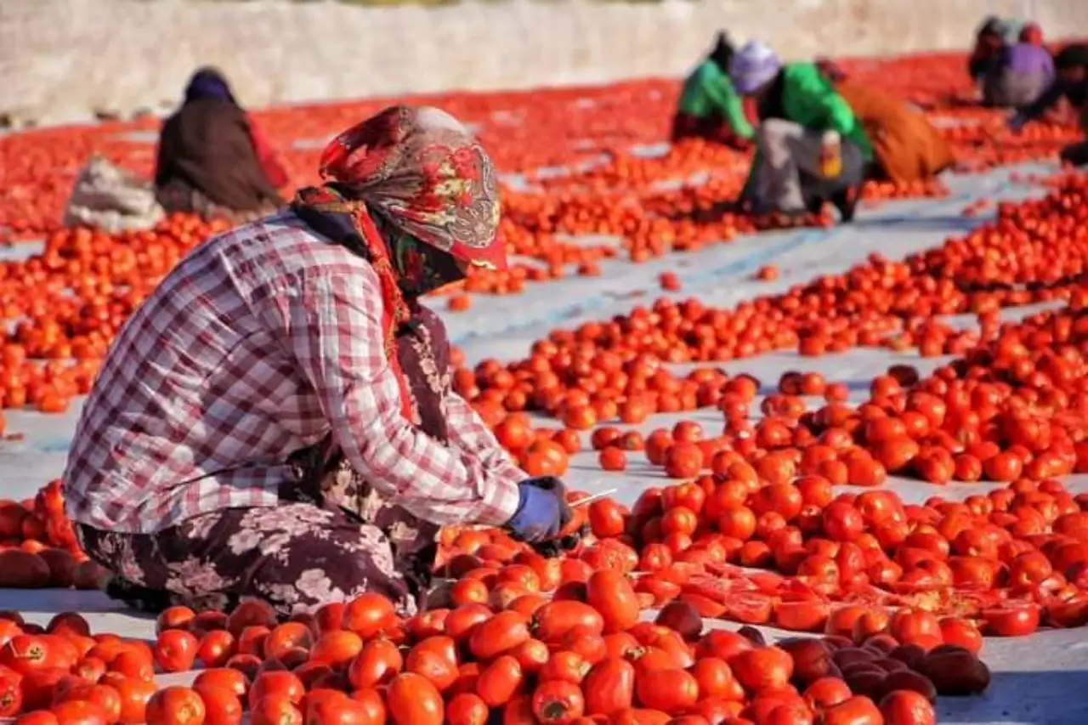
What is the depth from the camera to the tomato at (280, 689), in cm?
601.6
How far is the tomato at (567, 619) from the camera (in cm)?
629.7
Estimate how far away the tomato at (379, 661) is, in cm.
609.4
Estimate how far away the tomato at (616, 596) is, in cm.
642.2
